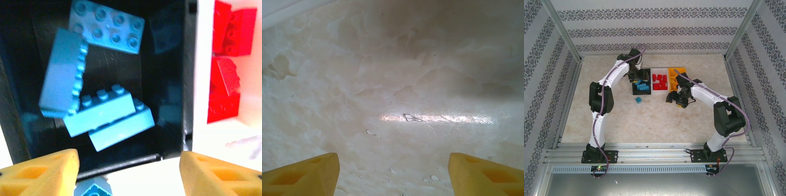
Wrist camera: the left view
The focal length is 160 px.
Measure the gap from the fingertips to the white bin located at [201, 82]. I need it in centimetres. Roughly is fine. Just the number. 7
What's the straight-line gap from fingertip to the black bin located at [188, 82] in centimetres? Roughly is fine. Just the number. 6
